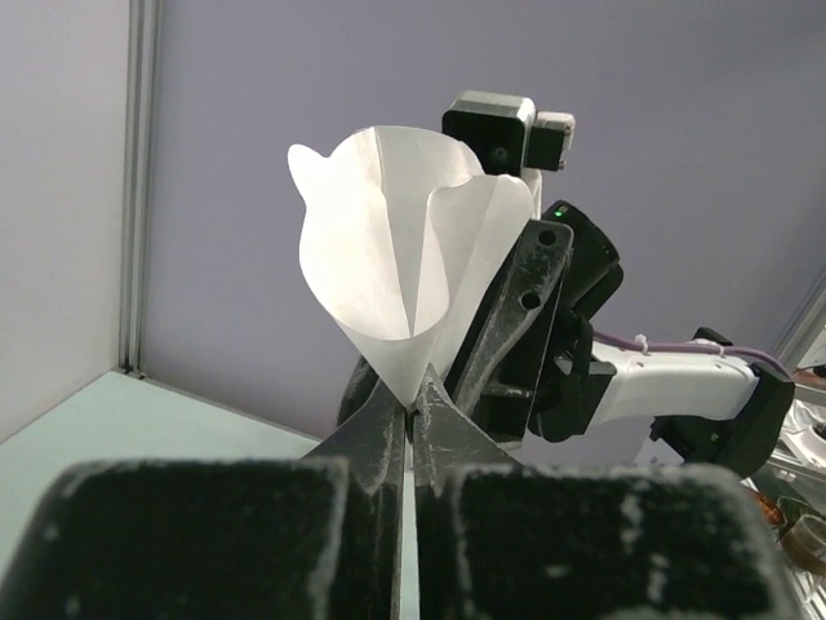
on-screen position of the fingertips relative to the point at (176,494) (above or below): Above.
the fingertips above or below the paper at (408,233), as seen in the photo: Below.
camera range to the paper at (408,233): 14.0 cm.
